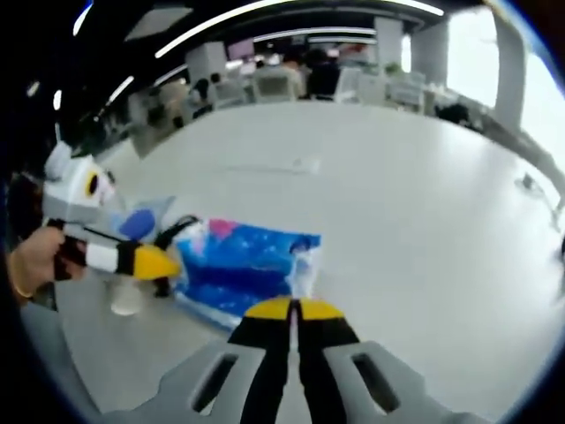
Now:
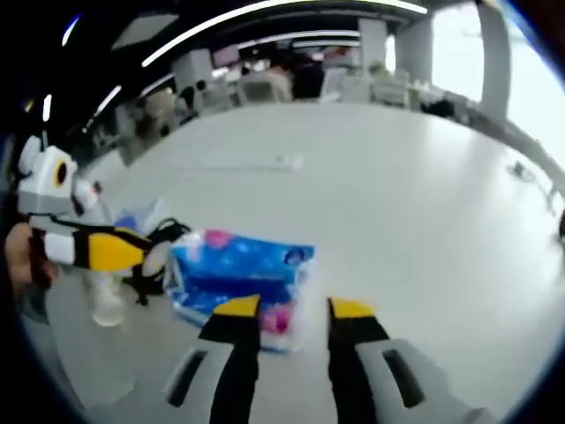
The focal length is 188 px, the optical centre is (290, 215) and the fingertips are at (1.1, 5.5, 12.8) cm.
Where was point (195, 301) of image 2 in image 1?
[199, 292]
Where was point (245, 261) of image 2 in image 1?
[249, 252]
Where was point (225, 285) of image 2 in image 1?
[227, 280]
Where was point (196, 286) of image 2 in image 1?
[200, 279]
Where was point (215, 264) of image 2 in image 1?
[219, 255]
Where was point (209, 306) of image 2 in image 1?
[211, 298]
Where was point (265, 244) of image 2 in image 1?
[271, 233]
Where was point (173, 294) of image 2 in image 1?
[178, 285]
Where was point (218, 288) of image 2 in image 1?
[221, 281]
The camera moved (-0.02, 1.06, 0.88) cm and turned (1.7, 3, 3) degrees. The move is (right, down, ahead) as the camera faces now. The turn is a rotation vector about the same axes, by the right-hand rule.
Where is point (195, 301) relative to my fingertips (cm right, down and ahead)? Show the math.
In image 1: (199, 292)
Lens distortion: too large to triangulate
Estimated depth ≈ 15.4 cm
Right of the camera ≈ -9.4 cm
Down from the camera ≈ 8.5 cm
From the fingertips = (right, down, depth) - fingertips = (-9.4, 8.5, 15.4) - (1.1, 5.5, 12.8) = (-10.5, 3.0, 2.6) cm
If I closed now, would that point be between the fingertips? no
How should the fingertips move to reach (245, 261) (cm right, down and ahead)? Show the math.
In image 1: (249, 252)
Lens distortion: small
Corrected for the turn = (249, 252) rotated by (-1.7, -3, -3) degrees = (240, 261)
Parallax in x = 240 - 245 = -5 px, too small to triangulate
Estimated depth ≈ 18.3 cm
Right of the camera ≈ -4.5 cm
Down from the camera ≈ 4.7 cm
From the fingertips = (right, down, depth) - fingertips = (-4.5, 4.7, 18.3) - (1.1, 5.5, 12.8) = (-5.6, -0.8, 5.5) cm
If I closed now, would that point be between the fingertips? no
